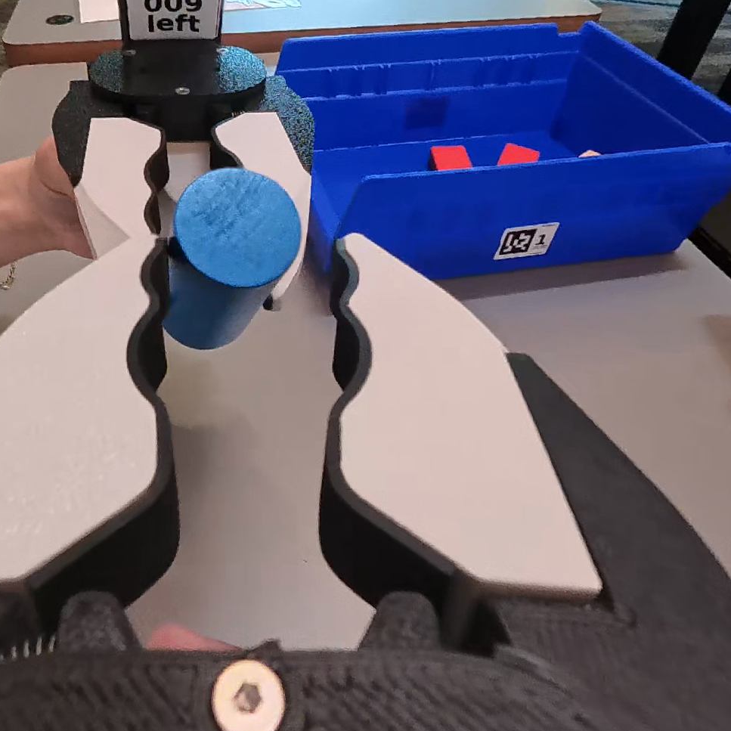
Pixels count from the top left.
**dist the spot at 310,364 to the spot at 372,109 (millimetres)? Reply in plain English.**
A string stretched from the spot at 310,364 to the spot at 372,109 would measure 274 mm.

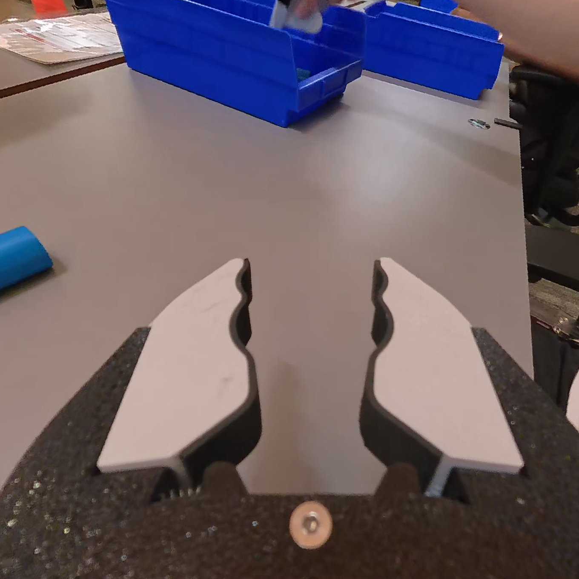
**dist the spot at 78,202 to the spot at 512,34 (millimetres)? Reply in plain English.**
A string stretched from the spot at 78,202 to the spot at 512,34 would measure 440 mm.

